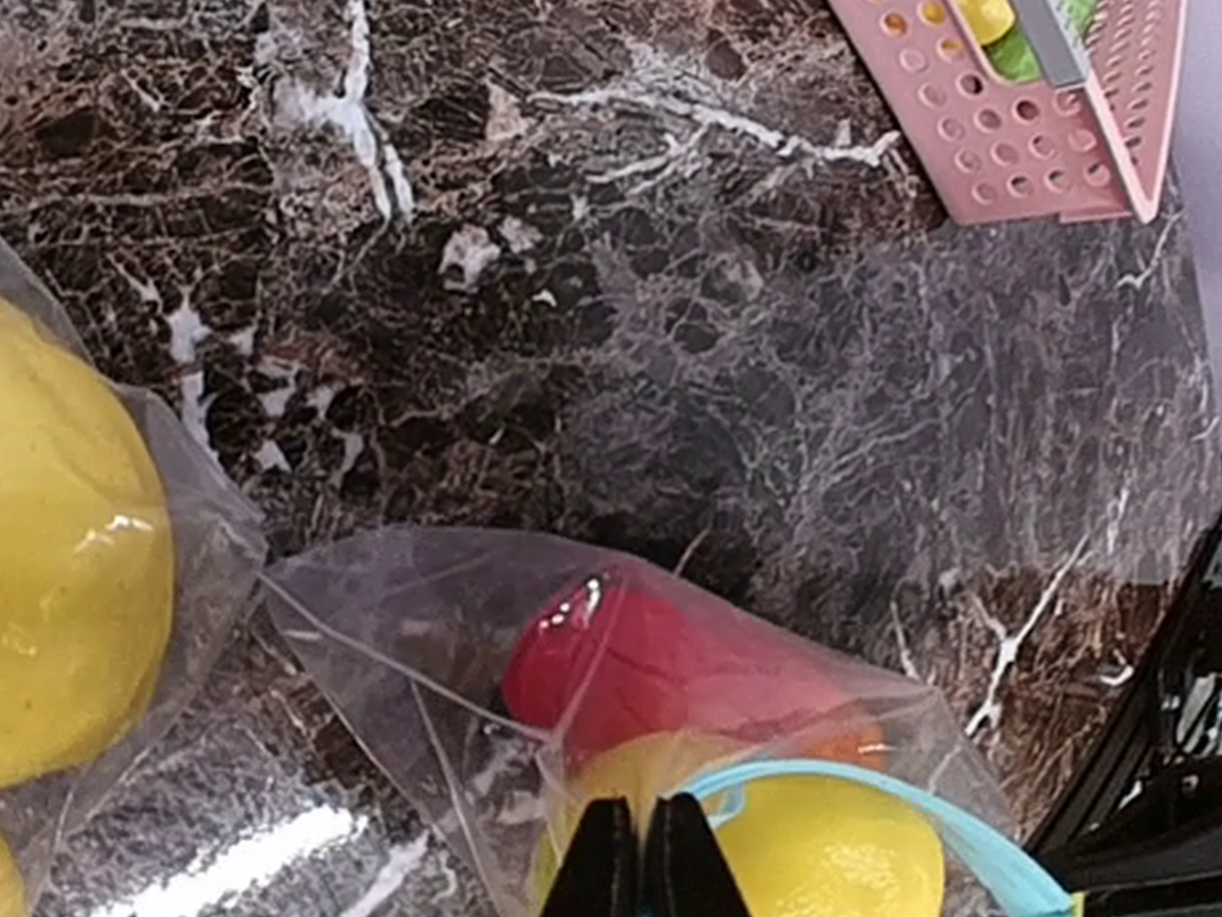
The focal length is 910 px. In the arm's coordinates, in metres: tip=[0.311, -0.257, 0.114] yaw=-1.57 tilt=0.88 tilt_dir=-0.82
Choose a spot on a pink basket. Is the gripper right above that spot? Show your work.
Pink basket: at (1074, 144)
Going straight down, the gripper lands at: (310, 674)
Offset right in the picture ~ 0.220 m
Offset up in the picture ~ 0.143 m
Picture right, in the arm's axes = (cos(yaw), sin(yaw)) = (cos(-1.57), sin(-1.57)) = (0.001, -1.000)
Picture up, in the arm's axes = (-sin(yaw), cos(yaw)) = (1.000, 0.001)
Move = offset right * picture right + offset up * picture up = 0.220 * (0.001, -1.000) + 0.143 * (1.000, 0.001) = (0.143, -0.220) m
Goal = tip + move = (0.311, -0.257) + (0.143, -0.220) = (0.454, -0.477) m
Length of the move = sqrt(0.143**2 + (-0.220)**2) = 0.262 m
Lined up (within 0.02 m)? 0.262 >= 0.02, so no
